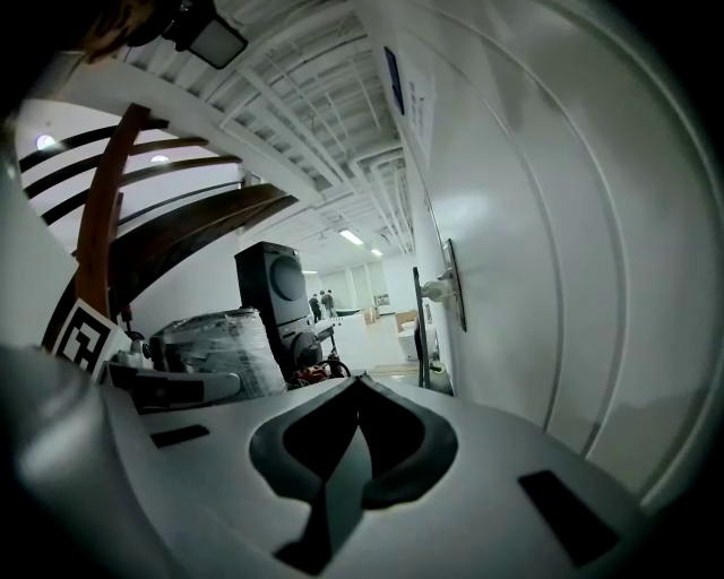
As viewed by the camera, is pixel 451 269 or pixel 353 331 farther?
pixel 353 331

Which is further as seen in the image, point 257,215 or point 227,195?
point 257,215

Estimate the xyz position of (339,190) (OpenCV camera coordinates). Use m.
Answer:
(-0.257, -1.310, 1.996)

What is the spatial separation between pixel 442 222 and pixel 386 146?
1.216m

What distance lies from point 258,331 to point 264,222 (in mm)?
1920

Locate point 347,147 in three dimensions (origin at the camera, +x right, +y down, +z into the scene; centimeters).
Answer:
(-12.7, -152.1, 147.6)

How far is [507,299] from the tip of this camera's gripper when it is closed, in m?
0.302

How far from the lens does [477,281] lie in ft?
1.227

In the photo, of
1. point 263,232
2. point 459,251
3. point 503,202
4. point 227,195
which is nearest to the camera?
point 503,202

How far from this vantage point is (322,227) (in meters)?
3.263

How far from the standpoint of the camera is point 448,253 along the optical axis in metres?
0.562

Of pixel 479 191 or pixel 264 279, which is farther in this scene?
pixel 264 279

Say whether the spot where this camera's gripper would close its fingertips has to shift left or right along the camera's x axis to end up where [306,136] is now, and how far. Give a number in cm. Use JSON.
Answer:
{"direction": "left", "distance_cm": 41.0}

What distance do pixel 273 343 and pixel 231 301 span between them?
1431mm

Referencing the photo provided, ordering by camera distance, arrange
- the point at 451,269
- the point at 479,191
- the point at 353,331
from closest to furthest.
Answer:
the point at 479,191 < the point at 451,269 < the point at 353,331

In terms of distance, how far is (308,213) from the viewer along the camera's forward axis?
2.394 metres

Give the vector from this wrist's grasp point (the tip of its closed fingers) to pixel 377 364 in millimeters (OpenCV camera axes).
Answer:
(289, 1126, 2561)

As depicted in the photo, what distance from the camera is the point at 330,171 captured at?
155.2 cm

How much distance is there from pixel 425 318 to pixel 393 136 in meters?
3.011

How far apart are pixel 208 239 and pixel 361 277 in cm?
522.8

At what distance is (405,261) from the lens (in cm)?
608.8

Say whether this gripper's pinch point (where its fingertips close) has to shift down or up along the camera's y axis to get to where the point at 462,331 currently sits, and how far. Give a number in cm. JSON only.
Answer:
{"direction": "down", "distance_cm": 10.9}

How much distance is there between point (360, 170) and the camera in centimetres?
150.4

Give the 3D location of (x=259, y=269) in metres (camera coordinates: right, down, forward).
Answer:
(-0.951, -0.218, 1.483)

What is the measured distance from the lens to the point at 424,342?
94.8cm

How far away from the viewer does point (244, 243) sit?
2678 mm

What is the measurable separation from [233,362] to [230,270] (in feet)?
6.983
